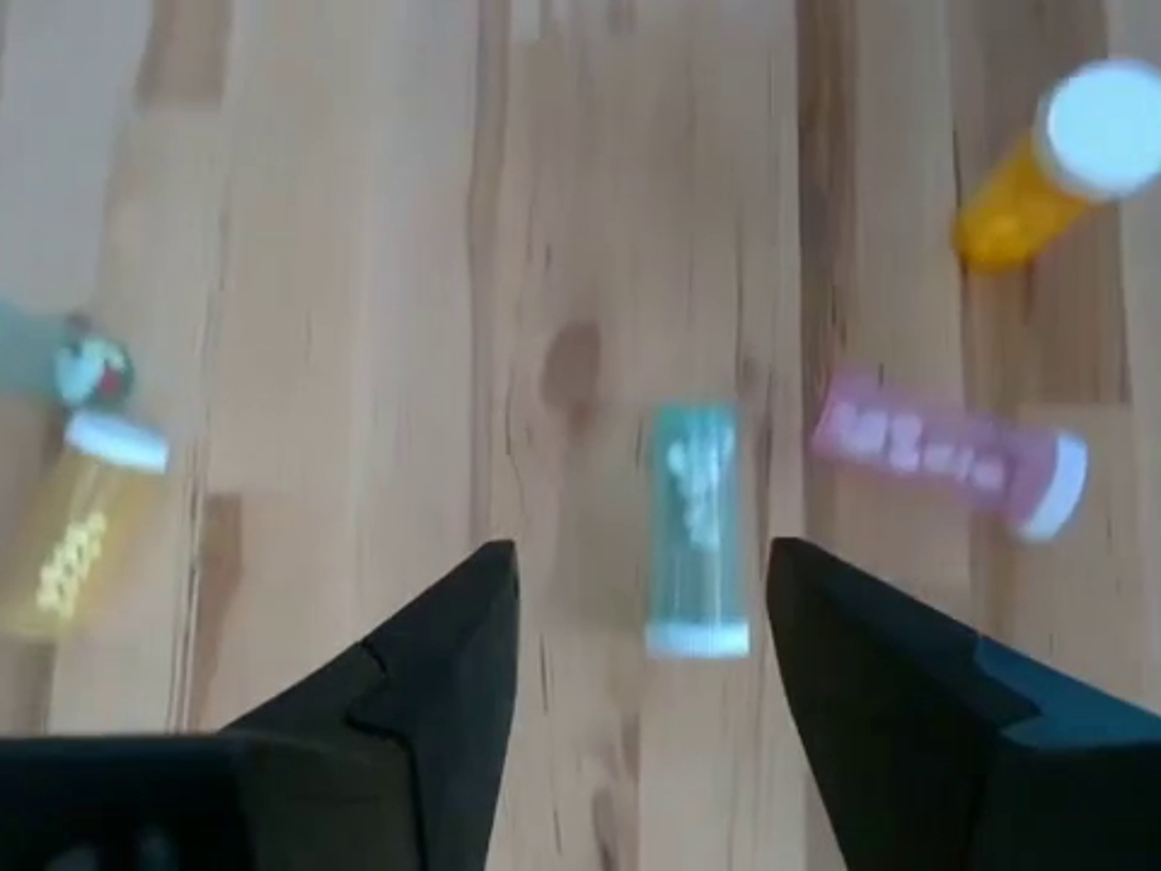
**After turning the printed photo 360 degrees, which side of the translucent green bottle near column 697, row 615 is the white cap near column 1111, row 112 on, right or left?**
right

**To bring the translucent green bottle near column 697, row 615 toward the white cap near column 1111, row 112, should the gripper drag it rightward in the image?**
yes

**To crop the white cap near column 1111, row 112 out of the photo while keeping the translucent green bottle near column 697, row 615, which edge should you trim from: bottom or top?**
top

